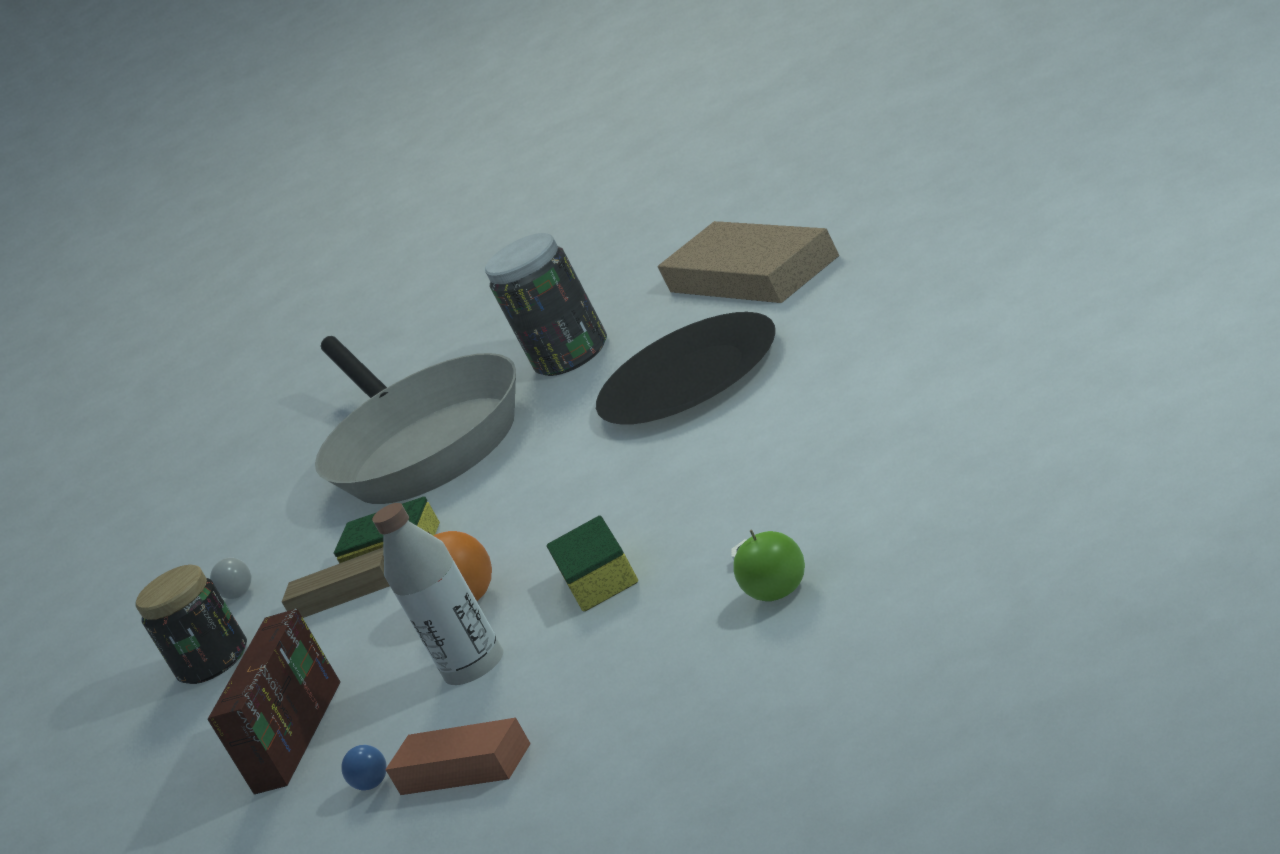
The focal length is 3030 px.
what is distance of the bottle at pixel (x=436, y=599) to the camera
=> around 8.9 feet
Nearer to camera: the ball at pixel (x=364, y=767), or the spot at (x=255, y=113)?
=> the ball at pixel (x=364, y=767)
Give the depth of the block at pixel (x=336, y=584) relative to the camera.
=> around 9.9 feet
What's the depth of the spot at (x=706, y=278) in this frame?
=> around 10.7 feet
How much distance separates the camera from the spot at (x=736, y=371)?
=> around 10.0 feet
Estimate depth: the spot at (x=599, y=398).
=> around 10.3 feet
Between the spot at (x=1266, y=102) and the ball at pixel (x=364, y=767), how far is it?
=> around 3.8 feet
